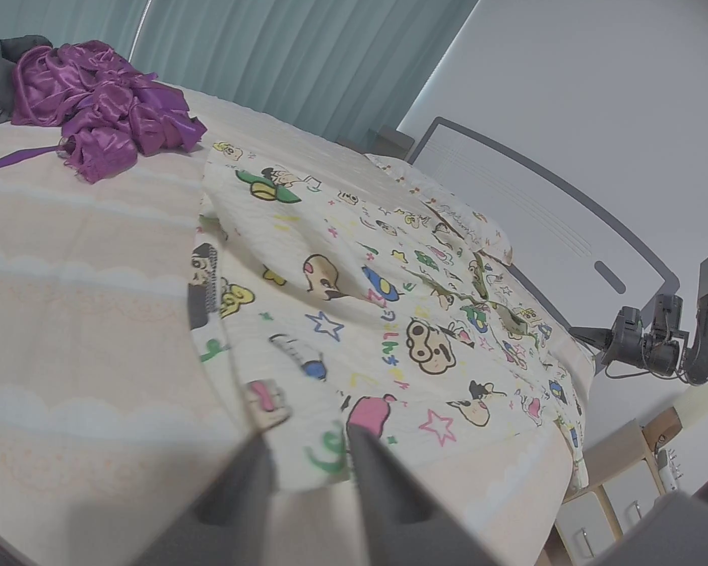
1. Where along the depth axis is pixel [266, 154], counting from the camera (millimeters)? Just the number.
425
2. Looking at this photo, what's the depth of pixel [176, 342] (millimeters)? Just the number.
98
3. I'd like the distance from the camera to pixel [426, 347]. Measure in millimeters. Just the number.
182
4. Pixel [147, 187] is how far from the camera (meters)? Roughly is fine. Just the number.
0.17
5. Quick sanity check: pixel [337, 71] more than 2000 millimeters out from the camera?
Nope.
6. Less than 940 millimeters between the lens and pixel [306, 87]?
Nope.
